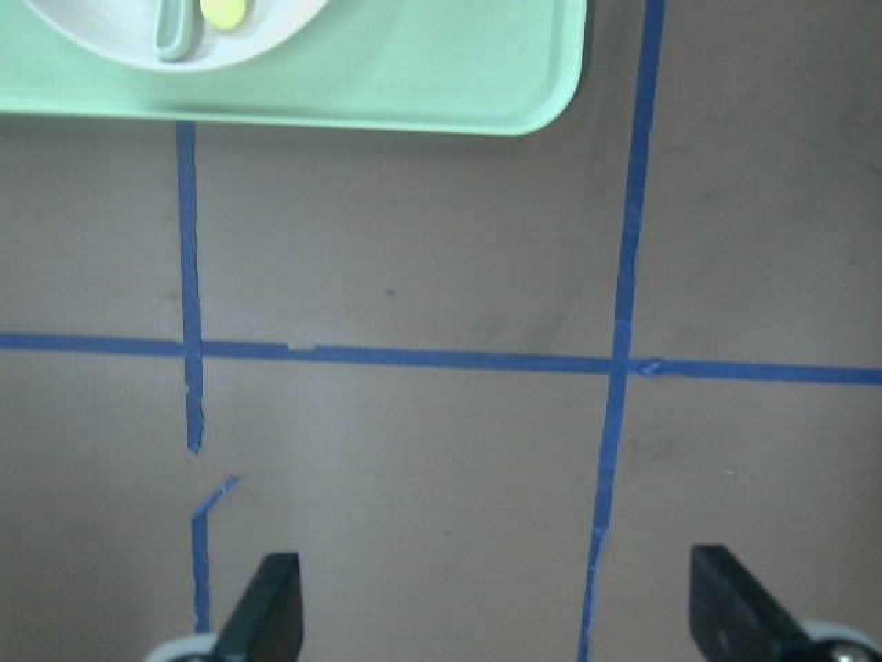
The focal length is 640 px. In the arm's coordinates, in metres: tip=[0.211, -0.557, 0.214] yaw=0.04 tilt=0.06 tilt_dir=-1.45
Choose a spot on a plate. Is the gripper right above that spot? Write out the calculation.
Plate: at (115, 28)
Going straight down, the gripper lands at: (465, 374)
Offset right in the image ≈ -0.168 m
Offset up in the image ≈ 0.183 m
Image right, in the arm's axes = (cos(yaw), sin(yaw)) = (cos(0.04), sin(0.04)) = (0.999, 0.040)
Image up, in the arm's axes = (-sin(yaw), cos(yaw)) = (-0.040, 0.999)
Move = offset right × image right + offset up × image up = -0.168 × (0.999, 0.040) + 0.183 × (-0.040, 0.999) = (-0.175, 0.176) m
New position = tip + move = (0.211, -0.557) + (-0.175, 0.176) = (0.036, -0.381) m
Length of the move = √((-0.175)² + 0.176²) = 0.248 m
Lined up (within 0.02 m)? 0.248 ≥ 0.02, so no
